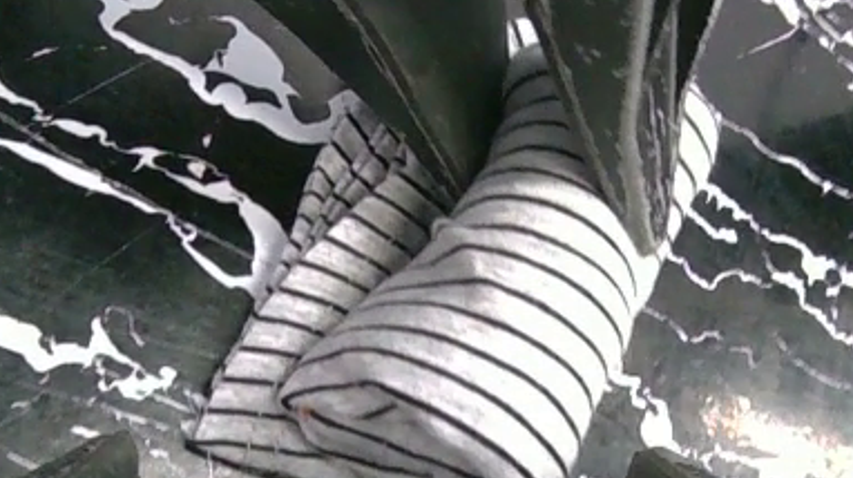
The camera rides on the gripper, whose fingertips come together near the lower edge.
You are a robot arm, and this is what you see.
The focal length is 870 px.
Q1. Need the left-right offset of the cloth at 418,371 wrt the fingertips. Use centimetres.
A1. It comes to 0.5 centimetres to the right.

